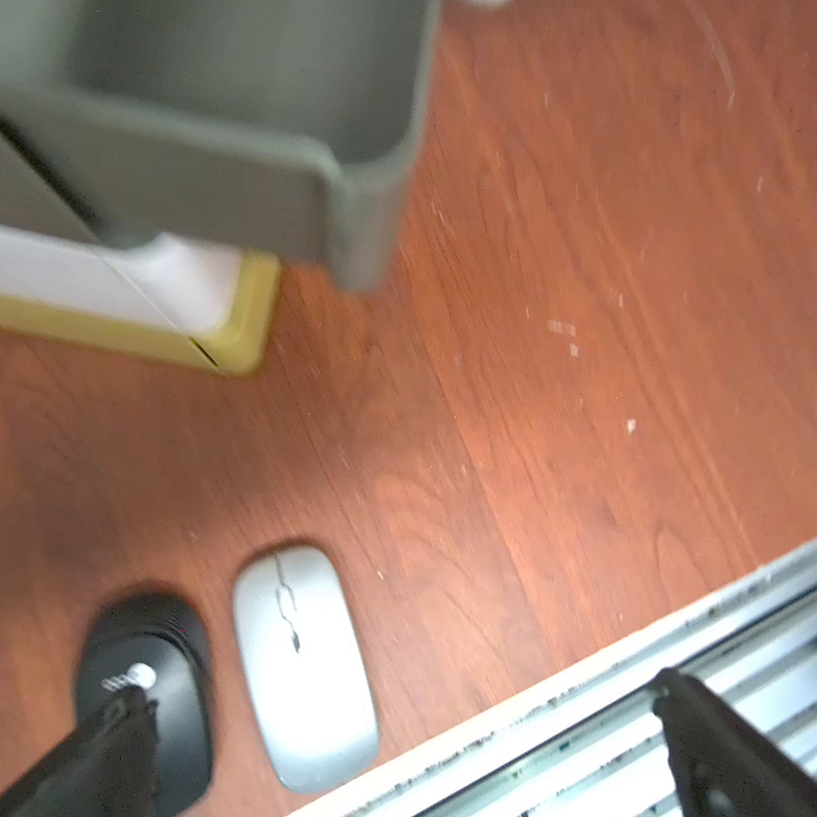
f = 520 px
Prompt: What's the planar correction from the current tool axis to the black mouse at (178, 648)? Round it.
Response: The gripper should go 11 cm left and 12 cm down.

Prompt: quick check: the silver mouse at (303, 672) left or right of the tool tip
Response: Left, I think.

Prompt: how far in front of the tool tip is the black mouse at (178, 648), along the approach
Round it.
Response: 11 cm ahead.

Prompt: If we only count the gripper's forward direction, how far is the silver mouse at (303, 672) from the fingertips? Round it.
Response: The silver mouse at (303, 672) is 11 cm ahead.

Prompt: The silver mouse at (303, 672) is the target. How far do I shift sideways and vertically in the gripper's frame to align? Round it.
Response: It's 5 cm left and 14 cm down.

